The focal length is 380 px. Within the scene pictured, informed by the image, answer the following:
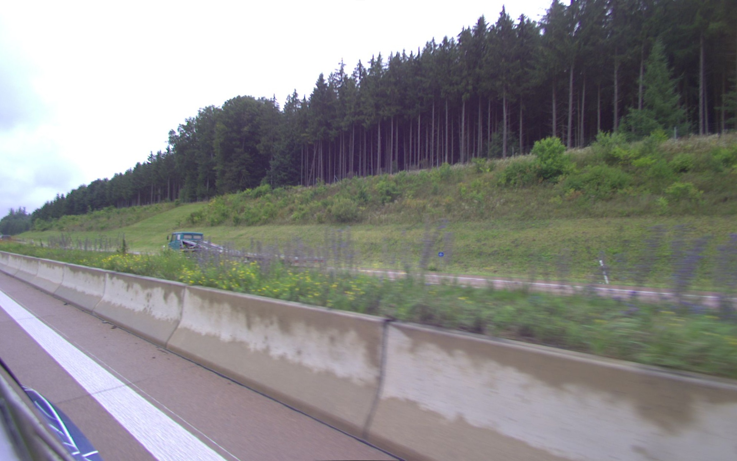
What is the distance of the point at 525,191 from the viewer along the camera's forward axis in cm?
3514

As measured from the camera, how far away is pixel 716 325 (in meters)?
2.15

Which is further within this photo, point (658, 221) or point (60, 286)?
point (658, 221)

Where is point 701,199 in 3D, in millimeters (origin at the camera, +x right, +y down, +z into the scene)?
(20572, -1767, 23290)

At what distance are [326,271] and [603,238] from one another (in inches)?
944

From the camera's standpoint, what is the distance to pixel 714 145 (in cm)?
3044

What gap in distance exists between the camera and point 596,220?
26.5 metres

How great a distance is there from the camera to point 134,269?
7.13 meters

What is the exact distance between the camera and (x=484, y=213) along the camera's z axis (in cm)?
3366

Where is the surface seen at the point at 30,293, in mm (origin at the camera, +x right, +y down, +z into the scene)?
(-8965, 1683, 10332)

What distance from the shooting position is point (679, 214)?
24038 mm

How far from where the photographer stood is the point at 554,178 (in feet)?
115

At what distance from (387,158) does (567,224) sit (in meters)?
53.7

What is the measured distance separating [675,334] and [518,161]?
148 feet

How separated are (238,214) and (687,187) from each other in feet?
200

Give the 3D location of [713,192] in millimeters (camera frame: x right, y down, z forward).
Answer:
(22101, -2251, 24129)

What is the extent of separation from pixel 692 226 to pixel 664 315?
25.9m

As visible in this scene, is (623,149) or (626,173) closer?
(626,173)

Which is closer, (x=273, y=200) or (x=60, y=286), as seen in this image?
(x=60, y=286)

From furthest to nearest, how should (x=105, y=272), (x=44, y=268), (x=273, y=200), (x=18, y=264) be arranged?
(x=273, y=200) → (x=18, y=264) → (x=44, y=268) → (x=105, y=272)

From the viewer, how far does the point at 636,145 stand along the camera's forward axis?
3246 cm

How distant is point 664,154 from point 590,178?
576cm

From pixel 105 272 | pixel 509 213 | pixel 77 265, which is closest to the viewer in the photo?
pixel 105 272
